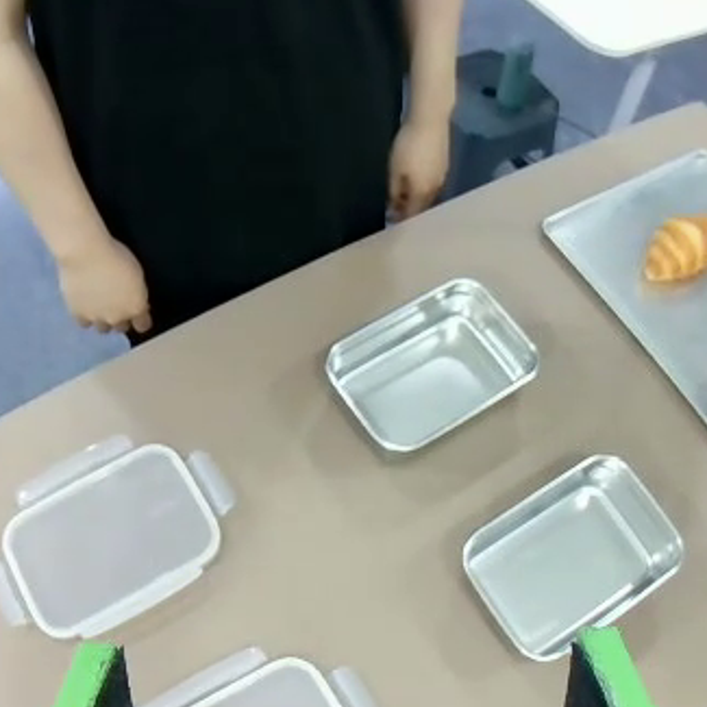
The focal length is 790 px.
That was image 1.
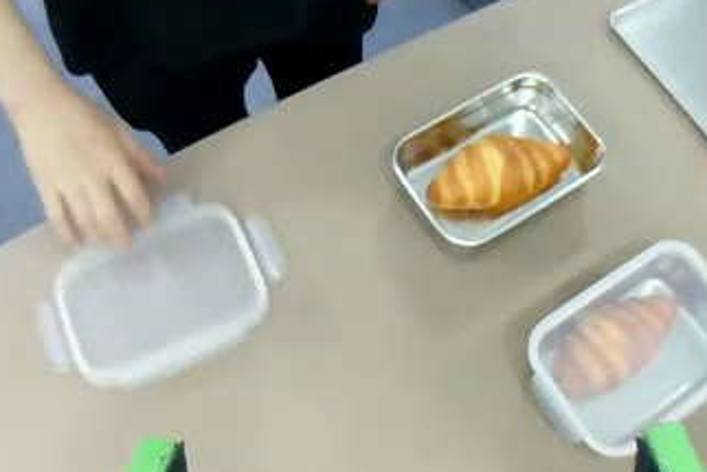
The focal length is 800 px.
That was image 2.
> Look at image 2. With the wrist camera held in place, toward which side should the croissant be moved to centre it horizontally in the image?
left
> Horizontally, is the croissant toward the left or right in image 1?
right
